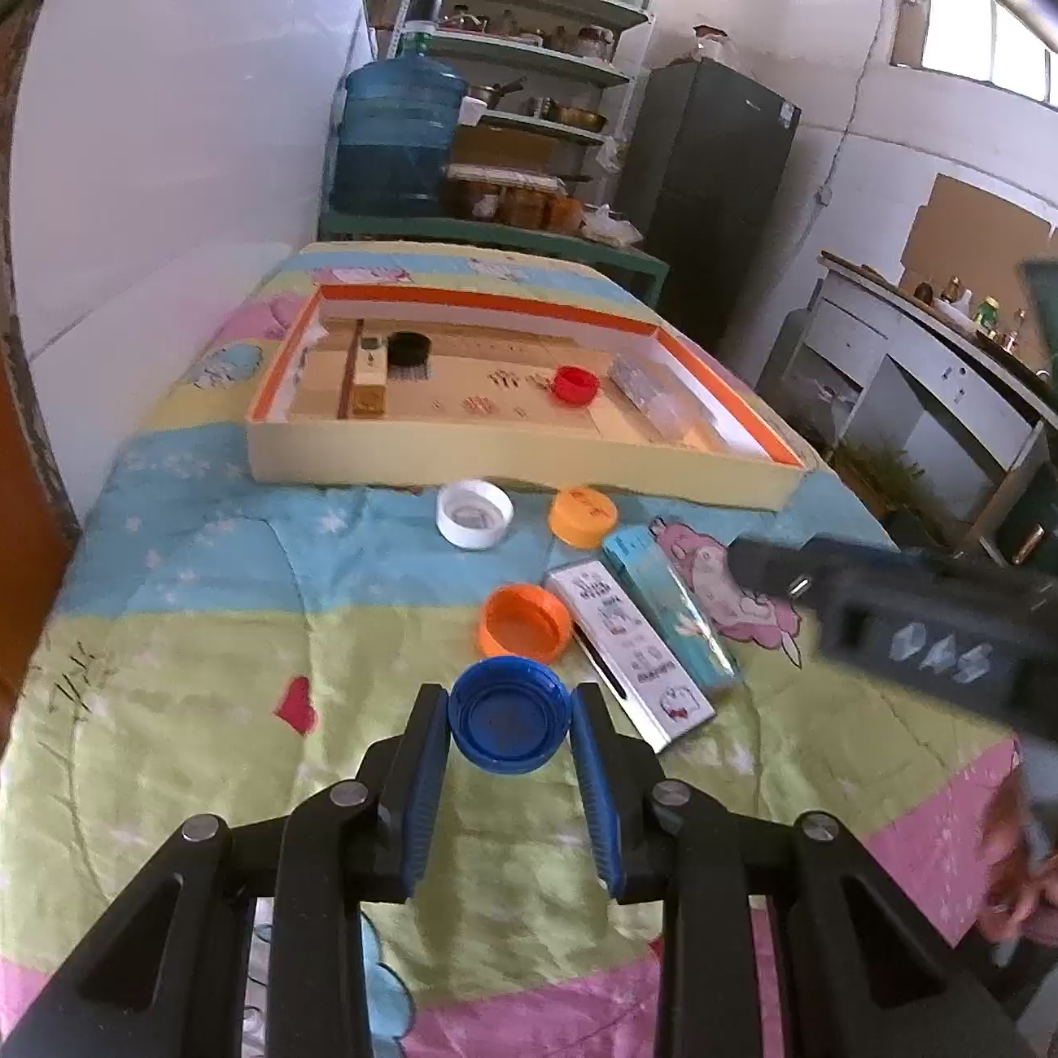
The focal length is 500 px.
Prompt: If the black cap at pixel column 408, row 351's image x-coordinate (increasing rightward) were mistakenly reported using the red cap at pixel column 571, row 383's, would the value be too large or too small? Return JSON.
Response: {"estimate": "too large"}

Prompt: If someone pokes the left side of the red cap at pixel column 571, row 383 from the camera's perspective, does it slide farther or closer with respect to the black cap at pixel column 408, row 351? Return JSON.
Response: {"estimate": "farther"}

